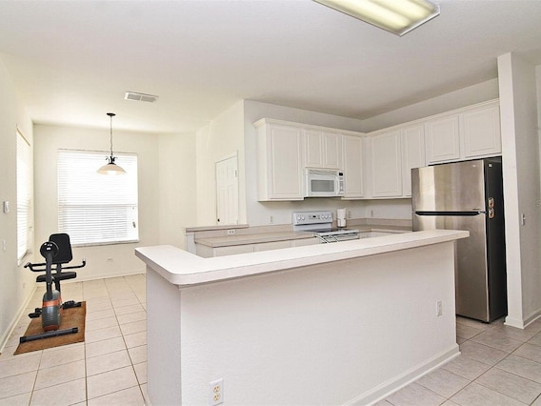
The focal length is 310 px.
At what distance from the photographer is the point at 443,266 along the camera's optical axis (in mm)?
2449

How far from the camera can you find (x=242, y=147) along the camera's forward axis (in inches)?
163

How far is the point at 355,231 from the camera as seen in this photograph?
4269mm

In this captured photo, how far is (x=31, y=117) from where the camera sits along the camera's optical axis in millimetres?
4666

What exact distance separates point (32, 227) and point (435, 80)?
6.13 m

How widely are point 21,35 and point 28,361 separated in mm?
2682

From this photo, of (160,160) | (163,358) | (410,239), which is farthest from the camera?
(160,160)

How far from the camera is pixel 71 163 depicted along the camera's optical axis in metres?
5.34

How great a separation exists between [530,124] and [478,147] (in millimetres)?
503

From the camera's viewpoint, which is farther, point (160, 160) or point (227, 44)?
point (160, 160)

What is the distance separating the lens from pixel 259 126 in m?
4.12

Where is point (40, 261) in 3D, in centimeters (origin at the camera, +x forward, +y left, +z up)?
(501, 375, -96)

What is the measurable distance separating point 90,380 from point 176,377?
4.68ft

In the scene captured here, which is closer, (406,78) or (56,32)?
(56,32)

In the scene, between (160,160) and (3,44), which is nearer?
(3,44)

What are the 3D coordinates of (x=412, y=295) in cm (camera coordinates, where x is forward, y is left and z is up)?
(220, -100, -65)

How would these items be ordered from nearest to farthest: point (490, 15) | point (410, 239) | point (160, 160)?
point (410, 239)
point (490, 15)
point (160, 160)

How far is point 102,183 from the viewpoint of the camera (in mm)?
5597

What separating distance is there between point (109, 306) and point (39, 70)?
9.29 ft

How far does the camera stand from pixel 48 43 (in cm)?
260

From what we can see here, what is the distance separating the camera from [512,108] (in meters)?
3.09

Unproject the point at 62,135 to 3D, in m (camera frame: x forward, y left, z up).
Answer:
(5.24, 3.54, 1.14)

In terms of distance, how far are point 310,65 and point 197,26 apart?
1.23 m
